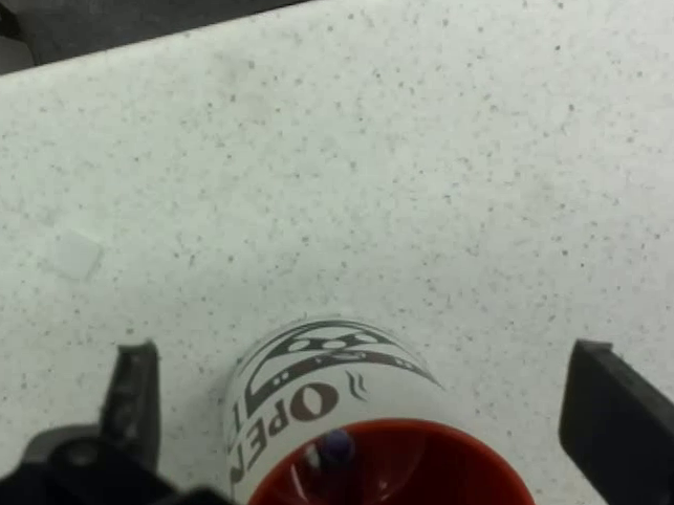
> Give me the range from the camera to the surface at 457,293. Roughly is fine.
Roughly 29 cm from the viewpoint.
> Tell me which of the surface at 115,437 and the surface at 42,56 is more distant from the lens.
The surface at 42,56 is the farther one.
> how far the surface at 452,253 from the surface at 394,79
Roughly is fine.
approx 7 cm
